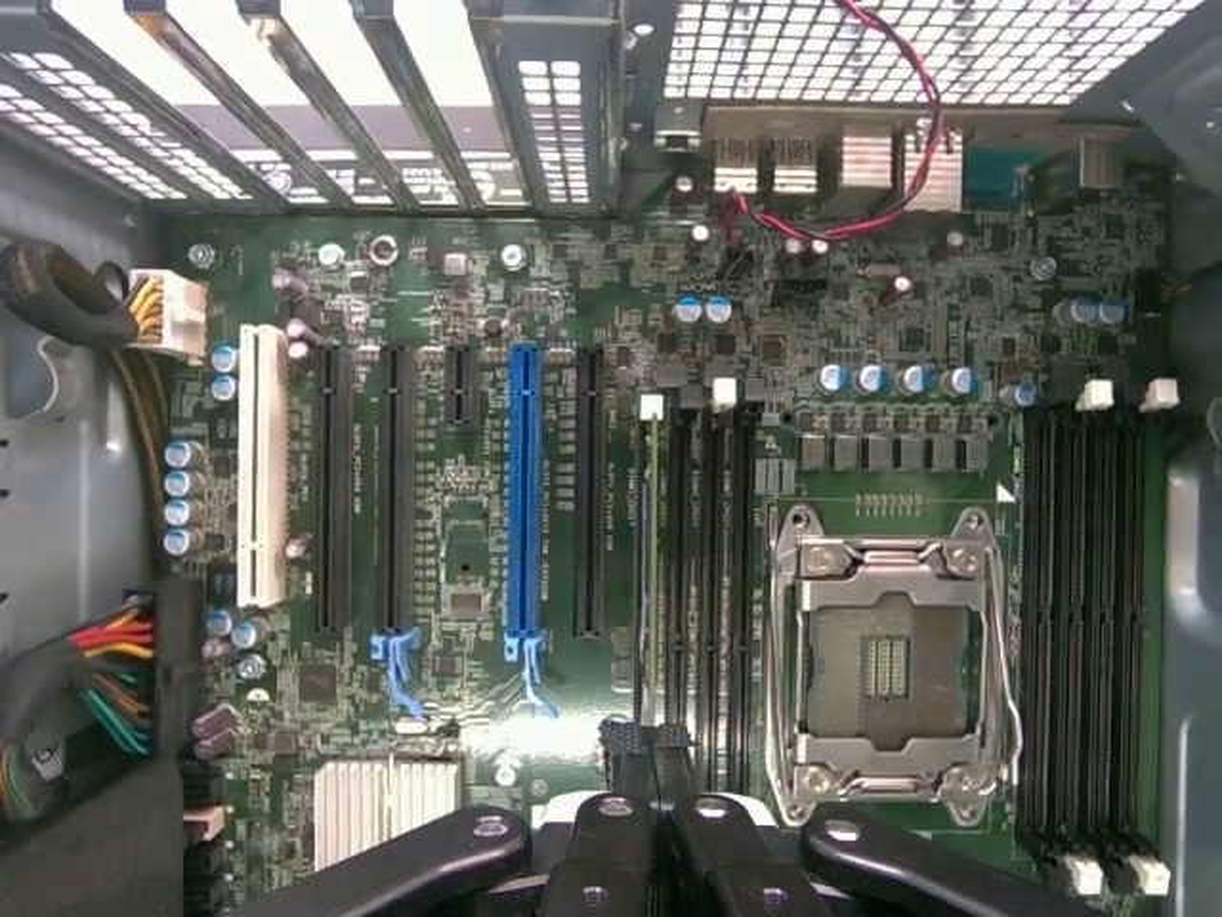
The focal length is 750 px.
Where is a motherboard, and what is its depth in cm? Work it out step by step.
Location: (527, 486)
Opposite edges: (174, 532), (1159, 538)
Apparent size = sqrt((1159 - 174)^2 + (538 - 532)^2) = 985 px
True size ≈ 32.0 cm
Distance = focal length * true size / apparent size = 750 * 32.0 / 985 = 24.4 cm
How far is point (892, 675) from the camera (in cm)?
24.3
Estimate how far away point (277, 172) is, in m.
0.213
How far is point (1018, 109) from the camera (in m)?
0.210
